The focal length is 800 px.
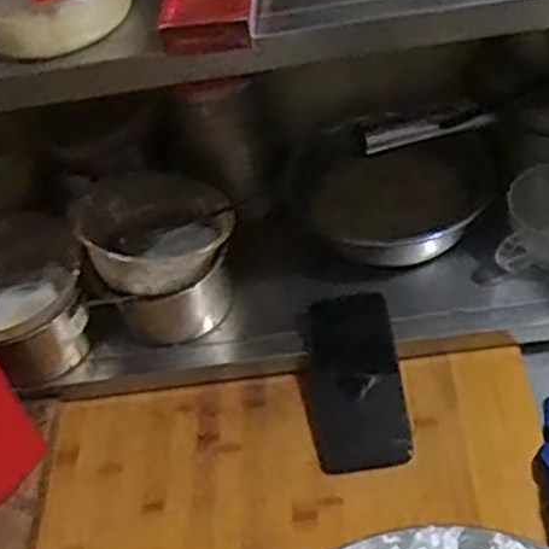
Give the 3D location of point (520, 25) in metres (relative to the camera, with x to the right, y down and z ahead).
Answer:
(0.158, -0.160, 0.512)

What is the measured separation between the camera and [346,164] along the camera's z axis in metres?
0.800

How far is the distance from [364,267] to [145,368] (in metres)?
0.235

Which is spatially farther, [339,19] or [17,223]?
[17,223]

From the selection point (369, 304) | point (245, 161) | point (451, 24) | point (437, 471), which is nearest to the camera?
point (451, 24)

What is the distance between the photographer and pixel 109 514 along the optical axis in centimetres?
68.8

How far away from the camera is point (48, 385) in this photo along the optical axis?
0.775 metres

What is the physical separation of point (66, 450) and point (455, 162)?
1.519 ft

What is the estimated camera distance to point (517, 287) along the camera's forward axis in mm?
746

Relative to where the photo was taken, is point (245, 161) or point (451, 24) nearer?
point (451, 24)

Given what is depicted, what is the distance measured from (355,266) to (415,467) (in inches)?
8.23

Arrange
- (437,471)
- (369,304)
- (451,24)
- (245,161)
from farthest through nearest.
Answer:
(245,161) > (369,304) > (437,471) > (451,24)

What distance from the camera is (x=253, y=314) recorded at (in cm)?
78.2

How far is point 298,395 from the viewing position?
2.428 ft

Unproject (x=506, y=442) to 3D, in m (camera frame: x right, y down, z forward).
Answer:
(0.194, 0.140, 0.668)

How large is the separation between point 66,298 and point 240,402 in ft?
0.606

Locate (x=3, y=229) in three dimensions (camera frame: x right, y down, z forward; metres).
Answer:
(-0.262, -0.043, 0.783)

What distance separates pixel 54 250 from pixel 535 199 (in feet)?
1.551

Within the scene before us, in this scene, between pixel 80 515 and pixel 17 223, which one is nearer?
pixel 80 515

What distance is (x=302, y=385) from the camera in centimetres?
74.2

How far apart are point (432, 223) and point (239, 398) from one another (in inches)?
10.28

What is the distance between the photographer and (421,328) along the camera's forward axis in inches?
29.28

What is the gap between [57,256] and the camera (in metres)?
0.791
